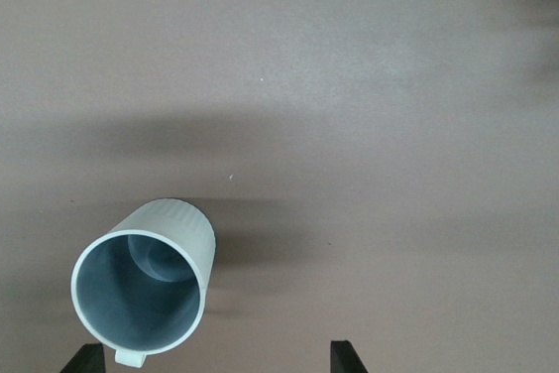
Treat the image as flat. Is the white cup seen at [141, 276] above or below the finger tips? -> above
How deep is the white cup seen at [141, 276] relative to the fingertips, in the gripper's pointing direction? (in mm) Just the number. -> 161
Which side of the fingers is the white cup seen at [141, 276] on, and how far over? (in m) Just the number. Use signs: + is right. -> -0.075
